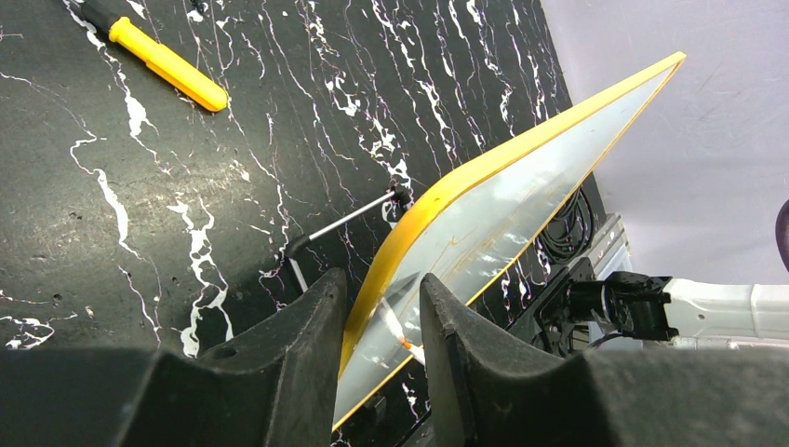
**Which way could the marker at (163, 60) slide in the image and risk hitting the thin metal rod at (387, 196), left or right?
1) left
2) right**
2

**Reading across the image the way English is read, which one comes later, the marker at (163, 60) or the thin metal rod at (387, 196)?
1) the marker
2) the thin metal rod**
2

